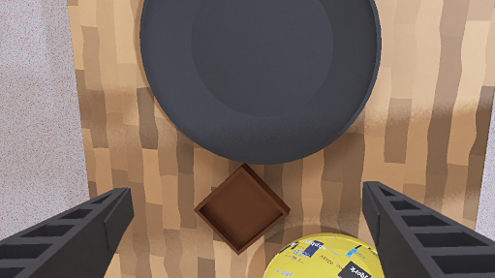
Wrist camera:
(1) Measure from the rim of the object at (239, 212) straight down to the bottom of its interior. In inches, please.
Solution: 0.4
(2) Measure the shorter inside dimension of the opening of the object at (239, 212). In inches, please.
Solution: 2.9
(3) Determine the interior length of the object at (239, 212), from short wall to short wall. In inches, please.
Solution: 3.2
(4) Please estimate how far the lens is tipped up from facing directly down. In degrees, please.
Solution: 24
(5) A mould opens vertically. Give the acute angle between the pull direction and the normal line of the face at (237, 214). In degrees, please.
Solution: 0
